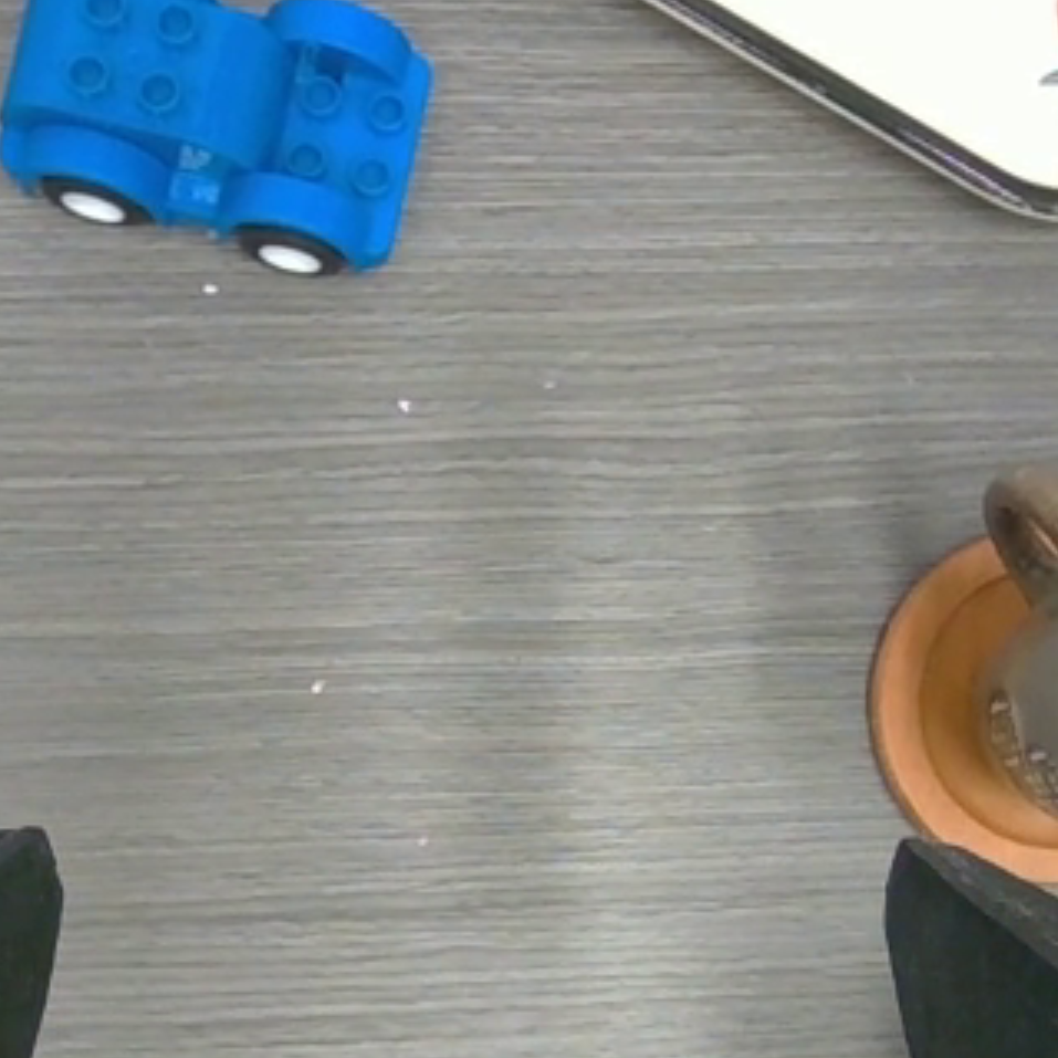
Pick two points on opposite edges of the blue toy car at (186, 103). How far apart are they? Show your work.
True size ≈ 9.1 cm
Opposite edges: (15, 61), (411, 160)
Apparent size = √((411 − 15)² + (160 − 61)²) = 408 px
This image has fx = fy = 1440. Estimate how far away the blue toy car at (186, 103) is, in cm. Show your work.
Depth = focal length × true size ÷ apparent size = 1440 × 9.1 ÷ 408 = 32.1 cm
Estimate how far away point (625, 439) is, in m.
0.36
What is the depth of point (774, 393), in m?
0.36
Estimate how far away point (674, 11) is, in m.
0.35
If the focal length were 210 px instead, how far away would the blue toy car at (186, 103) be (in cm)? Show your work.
Depth = focal length × true size ÷ apparent size = 210 × 9.1 ÷ 408 = 4.7 cm
